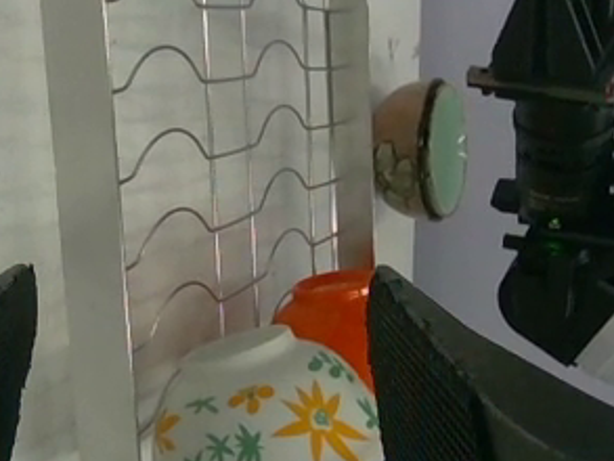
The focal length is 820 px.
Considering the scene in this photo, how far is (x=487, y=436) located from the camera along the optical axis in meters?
0.09

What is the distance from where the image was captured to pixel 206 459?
0.30 meters

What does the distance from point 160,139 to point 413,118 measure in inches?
12.72

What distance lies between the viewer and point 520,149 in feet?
1.62

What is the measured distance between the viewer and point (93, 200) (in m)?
0.29

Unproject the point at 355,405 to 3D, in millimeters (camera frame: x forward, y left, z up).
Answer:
(328, -18, -68)

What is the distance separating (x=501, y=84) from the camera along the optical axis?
0.46 metres

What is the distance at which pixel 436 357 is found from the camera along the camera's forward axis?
105mm

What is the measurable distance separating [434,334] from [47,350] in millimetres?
297

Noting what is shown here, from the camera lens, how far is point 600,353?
51.8cm

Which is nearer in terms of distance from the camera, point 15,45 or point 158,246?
point 15,45

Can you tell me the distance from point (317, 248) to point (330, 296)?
0.09 meters

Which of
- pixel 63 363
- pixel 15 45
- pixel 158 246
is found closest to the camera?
pixel 15 45

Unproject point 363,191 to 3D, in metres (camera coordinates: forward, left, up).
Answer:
(0.533, -0.035, 0.026)

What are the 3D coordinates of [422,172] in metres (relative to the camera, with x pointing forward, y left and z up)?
(0.722, -0.099, 0.051)

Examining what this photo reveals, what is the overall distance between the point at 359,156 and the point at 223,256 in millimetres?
109

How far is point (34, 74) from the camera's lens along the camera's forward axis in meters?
0.35

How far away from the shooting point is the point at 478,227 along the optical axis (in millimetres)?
952

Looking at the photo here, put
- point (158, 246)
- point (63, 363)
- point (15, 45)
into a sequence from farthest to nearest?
point (158, 246) > point (63, 363) > point (15, 45)

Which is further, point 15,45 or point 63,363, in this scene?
point 63,363

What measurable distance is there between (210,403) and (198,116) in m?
0.22

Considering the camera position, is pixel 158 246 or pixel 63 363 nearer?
pixel 63 363

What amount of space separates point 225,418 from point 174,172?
0.639 ft
